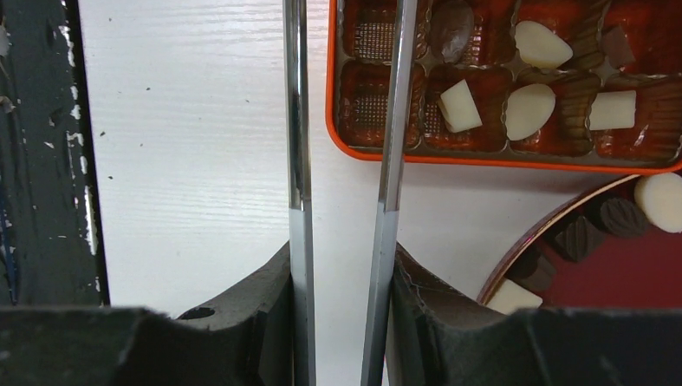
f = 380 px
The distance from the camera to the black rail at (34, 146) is 24.7 cm.
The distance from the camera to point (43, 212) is 25.3 cm.
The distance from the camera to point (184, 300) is 26.0 cm.
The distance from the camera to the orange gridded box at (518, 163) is 17.8 cm.
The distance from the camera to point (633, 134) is 20.8 cm.
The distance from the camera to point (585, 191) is 23.5 cm.
